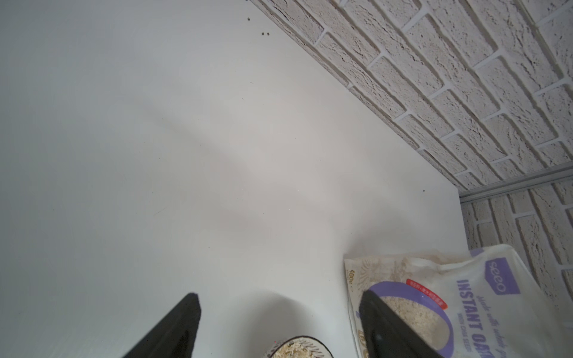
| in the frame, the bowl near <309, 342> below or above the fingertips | below |
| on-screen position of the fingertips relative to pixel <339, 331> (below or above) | above |
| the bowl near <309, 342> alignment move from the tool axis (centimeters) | right by 3.1; down by 16.3 |
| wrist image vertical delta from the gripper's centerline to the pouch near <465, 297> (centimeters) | down by 12.1 |
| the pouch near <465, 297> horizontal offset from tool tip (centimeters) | right by 20.5 |
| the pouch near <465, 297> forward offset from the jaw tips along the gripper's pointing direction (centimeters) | 8.4 |
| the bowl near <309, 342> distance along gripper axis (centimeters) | 6.3 |
